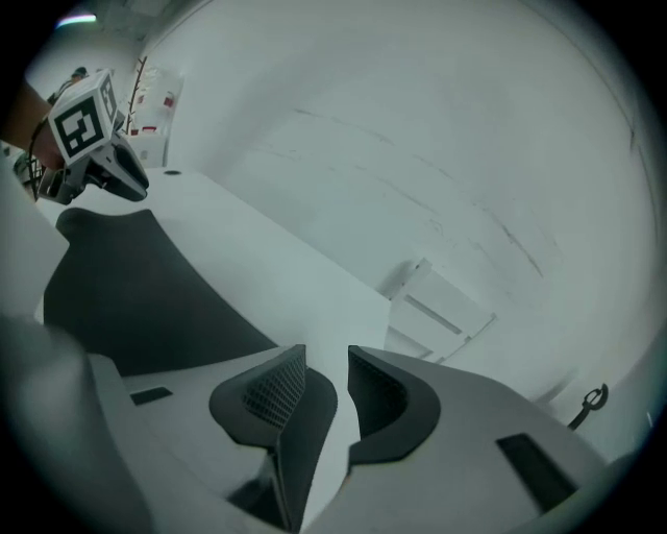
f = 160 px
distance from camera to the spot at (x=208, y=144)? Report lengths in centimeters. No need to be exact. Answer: 51
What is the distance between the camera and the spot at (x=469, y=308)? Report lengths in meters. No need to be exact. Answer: 0.39
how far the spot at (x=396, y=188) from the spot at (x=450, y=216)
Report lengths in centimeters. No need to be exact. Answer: 17
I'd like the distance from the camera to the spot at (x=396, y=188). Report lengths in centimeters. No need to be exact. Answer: 39
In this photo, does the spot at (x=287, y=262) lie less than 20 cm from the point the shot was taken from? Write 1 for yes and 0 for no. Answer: 0
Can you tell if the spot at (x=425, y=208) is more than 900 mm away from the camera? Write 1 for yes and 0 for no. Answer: 0
